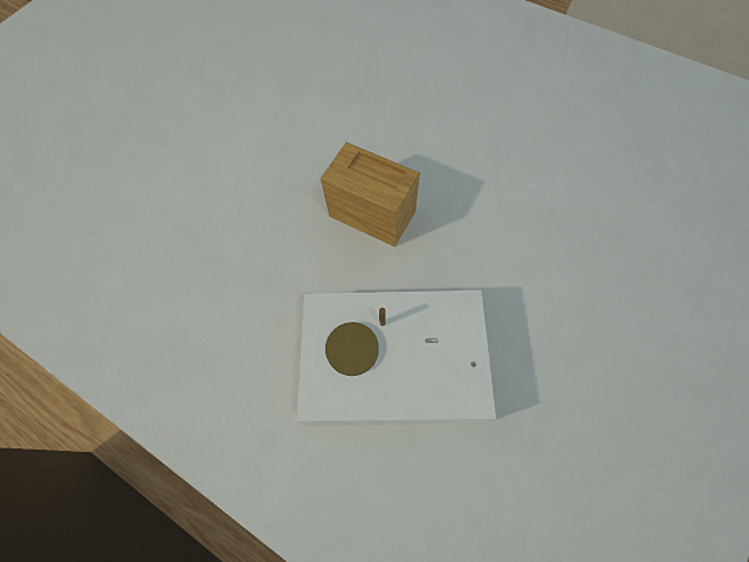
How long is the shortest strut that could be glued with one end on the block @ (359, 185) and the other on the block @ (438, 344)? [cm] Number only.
6.6
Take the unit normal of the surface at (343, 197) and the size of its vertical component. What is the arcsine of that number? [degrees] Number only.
0
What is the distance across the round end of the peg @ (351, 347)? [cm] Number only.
4.4
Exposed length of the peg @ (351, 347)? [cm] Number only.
0.6
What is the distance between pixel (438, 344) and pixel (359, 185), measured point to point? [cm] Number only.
15.8
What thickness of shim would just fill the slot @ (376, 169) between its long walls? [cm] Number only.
2.1
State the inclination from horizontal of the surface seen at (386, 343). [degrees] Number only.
0
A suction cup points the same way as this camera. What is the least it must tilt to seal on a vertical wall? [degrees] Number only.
67
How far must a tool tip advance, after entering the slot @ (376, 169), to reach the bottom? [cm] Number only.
0.4
